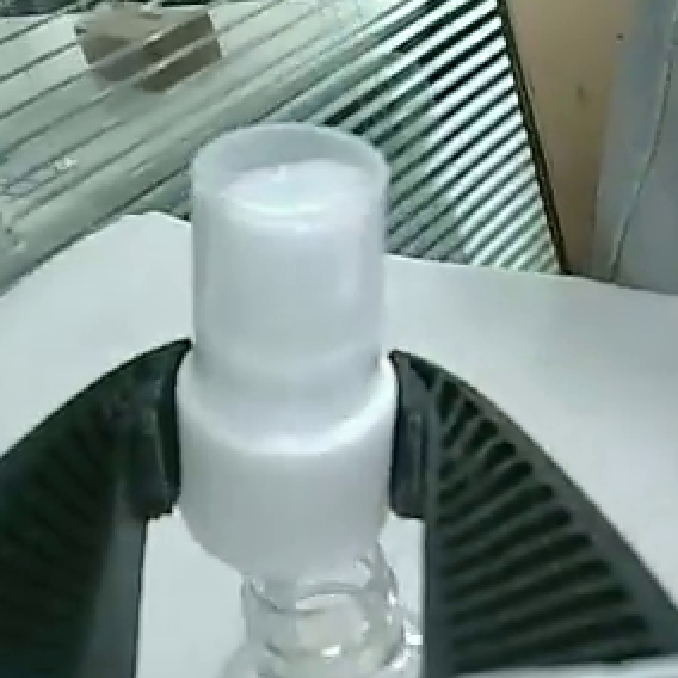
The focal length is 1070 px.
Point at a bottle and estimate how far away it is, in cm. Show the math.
Location: (287, 380)
Edges: (183, 462), (390, 453)
Apparent size = √((390 − 183)² + (462 − 453)²) = 207 px
Real size ≈ 2.4 cm
Depth = focal length × real size ÷ apparent size = 1070 × 2.4 ÷ 207 = 12.4 cm
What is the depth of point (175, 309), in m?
0.59
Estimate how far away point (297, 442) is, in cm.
11.9
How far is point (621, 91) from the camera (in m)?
0.51
